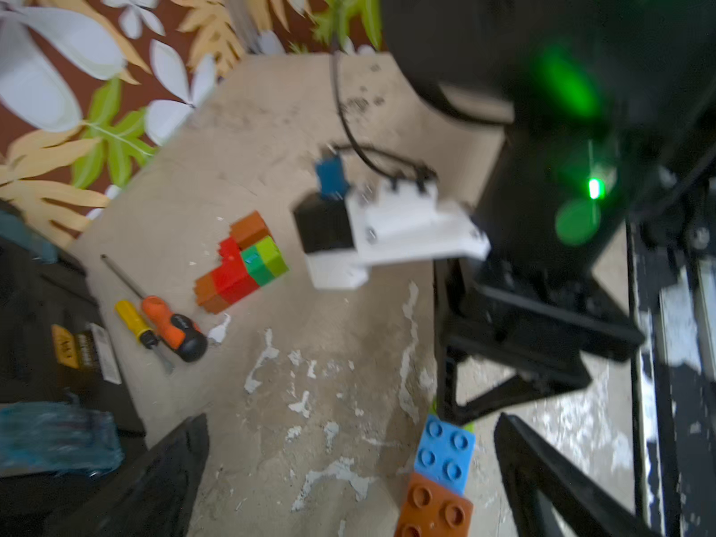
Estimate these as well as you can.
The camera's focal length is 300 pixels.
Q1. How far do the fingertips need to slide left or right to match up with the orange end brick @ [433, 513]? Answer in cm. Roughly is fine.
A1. 4 cm right to line up with the orange end brick @ [433, 513].

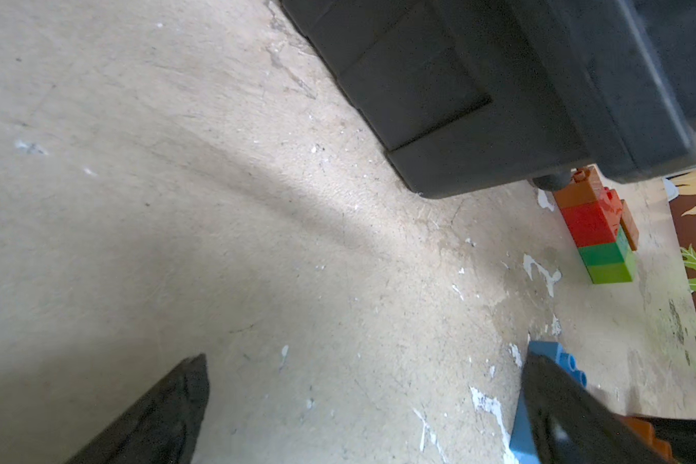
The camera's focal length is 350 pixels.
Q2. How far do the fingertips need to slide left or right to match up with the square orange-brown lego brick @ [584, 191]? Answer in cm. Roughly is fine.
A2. 19 cm right to line up with the square orange-brown lego brick @ [584, 191].

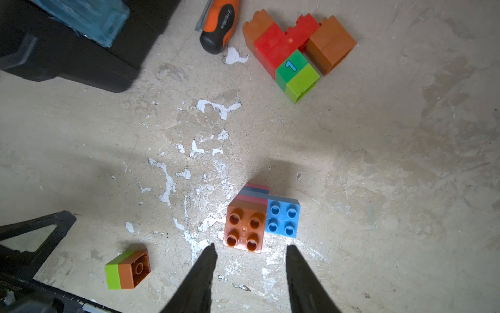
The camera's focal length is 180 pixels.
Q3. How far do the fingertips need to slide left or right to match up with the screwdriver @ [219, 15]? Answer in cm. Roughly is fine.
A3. 4 cm left to line up with the screwdriver @ [219, 15].

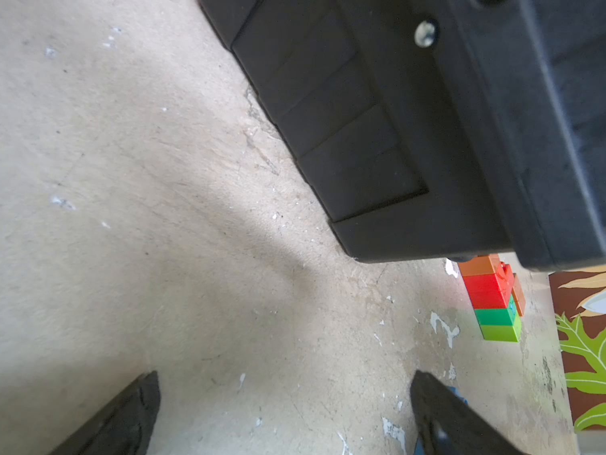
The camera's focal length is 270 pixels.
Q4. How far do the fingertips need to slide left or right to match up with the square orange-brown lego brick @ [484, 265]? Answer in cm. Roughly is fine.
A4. 21 cm right to line up with the square orange-brown lego brick @ [484, 265].

